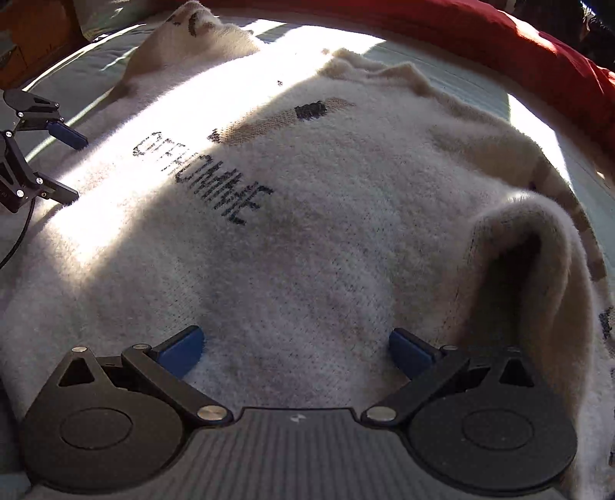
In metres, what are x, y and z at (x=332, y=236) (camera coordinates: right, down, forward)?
(0.021, -0.017, 0.173)

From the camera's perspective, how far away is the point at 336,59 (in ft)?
0.974

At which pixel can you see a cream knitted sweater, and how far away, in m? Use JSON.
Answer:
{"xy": [338, 239], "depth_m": 0.172}

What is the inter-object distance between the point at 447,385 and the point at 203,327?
123 millimetres

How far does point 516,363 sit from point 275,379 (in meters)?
0.107

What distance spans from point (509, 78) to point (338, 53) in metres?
0.422

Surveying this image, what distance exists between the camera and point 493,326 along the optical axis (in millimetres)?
154

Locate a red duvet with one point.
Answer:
(499, 35)

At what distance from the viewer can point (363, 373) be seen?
0.134m

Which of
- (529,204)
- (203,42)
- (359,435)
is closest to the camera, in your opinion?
(359,435)

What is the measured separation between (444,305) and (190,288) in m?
0.145

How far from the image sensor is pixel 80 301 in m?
0.154

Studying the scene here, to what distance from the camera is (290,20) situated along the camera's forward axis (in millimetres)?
484

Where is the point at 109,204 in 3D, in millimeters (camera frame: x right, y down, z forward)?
(-153, -48, 193)

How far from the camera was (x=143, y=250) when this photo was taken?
0.564 ft

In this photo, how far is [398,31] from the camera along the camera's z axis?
0.451 meters

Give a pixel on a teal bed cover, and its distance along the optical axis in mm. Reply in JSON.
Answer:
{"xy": [481, 85], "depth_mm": 337}

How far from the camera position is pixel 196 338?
130 mm

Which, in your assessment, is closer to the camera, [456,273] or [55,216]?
[456,273]

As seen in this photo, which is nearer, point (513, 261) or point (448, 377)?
point (448, 377)
